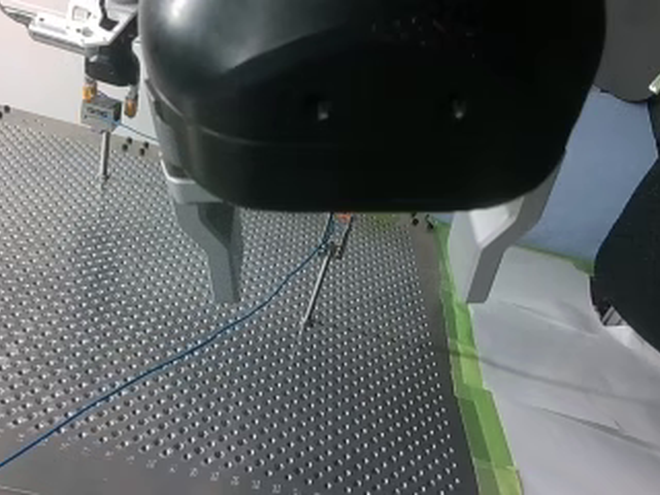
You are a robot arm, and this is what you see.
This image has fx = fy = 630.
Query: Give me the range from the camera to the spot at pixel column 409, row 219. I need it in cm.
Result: around 115.0 centimeters
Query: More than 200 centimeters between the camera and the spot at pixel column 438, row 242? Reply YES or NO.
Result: NO
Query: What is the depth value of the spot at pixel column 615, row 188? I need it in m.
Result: around 1.376 meters
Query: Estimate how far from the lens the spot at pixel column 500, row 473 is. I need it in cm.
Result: around 69.1 centimeters
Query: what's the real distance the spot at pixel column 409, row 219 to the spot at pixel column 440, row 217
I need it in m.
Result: around 0.077 meters
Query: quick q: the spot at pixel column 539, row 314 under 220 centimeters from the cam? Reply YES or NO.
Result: YES
